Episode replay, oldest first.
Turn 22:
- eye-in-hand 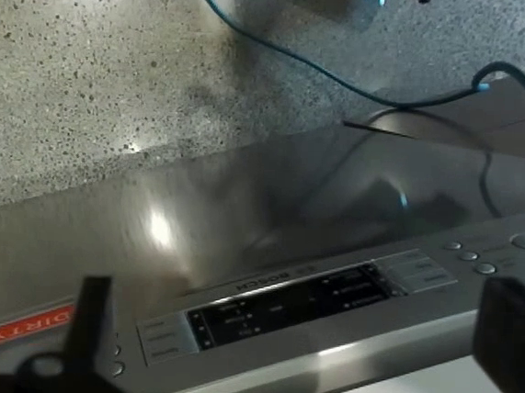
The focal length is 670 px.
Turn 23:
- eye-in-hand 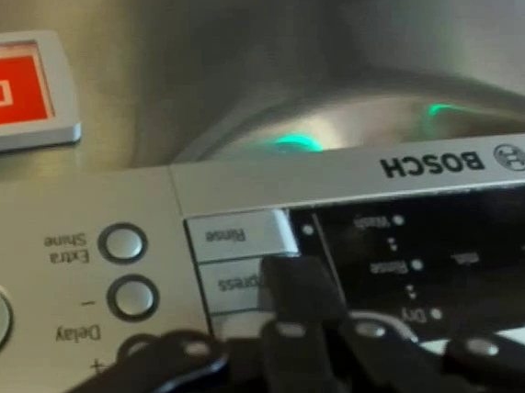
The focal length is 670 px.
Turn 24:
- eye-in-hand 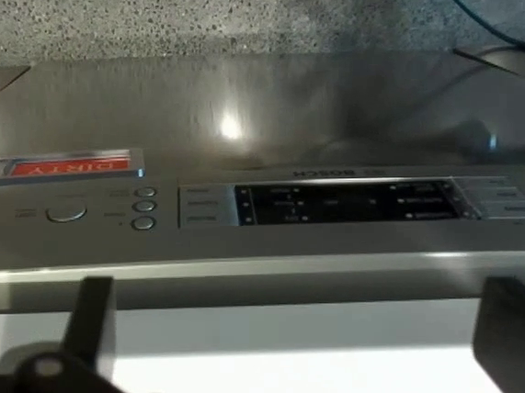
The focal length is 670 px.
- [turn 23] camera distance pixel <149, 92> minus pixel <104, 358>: 7.9 centimeters
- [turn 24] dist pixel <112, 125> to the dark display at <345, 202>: 25.8 centimeters
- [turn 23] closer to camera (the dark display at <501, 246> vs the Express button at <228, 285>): the Express button
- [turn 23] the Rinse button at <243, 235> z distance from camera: 18.4 centimeters
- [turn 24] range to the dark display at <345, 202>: 36.2 centimeters
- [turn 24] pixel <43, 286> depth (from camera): 29.4 centimeters
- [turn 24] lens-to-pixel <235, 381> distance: 27.6 centimeters
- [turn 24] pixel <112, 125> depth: 55.0 centimeters
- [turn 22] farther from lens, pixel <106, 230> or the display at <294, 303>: pixel <106, 230>
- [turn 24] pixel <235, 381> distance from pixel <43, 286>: 9.7 centimeters
